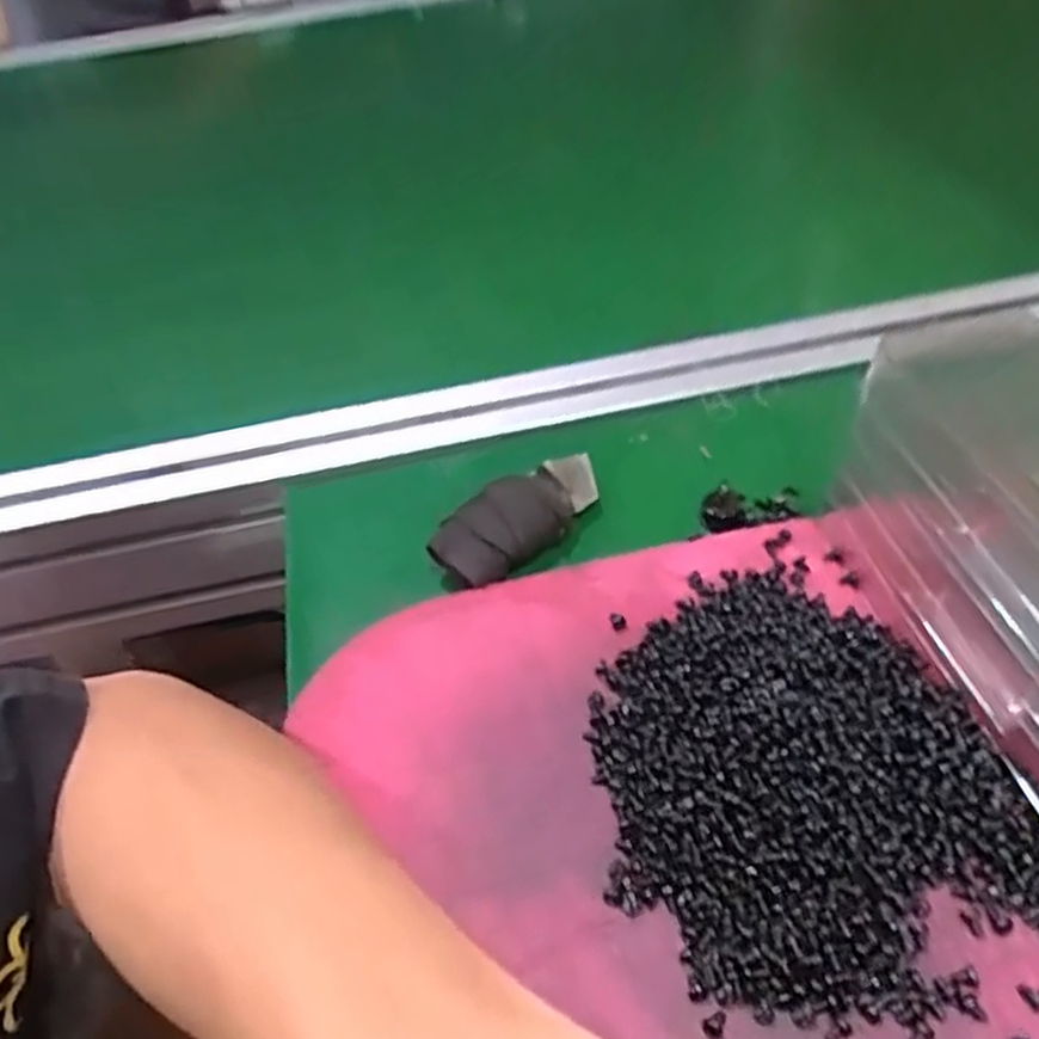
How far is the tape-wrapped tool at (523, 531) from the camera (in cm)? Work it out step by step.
Edge pixels: (435, 564), (591, 461)
Real size parallel to the image plane ≈ 7.0 cm
Size in pixels = √((591 - 435)² + (564 - 461)²) = 187 px
Focal length ≈ 920 px
Depth = focal length × real size / size in pixels = 920 × 7.0 / 187 = 34.4 cm
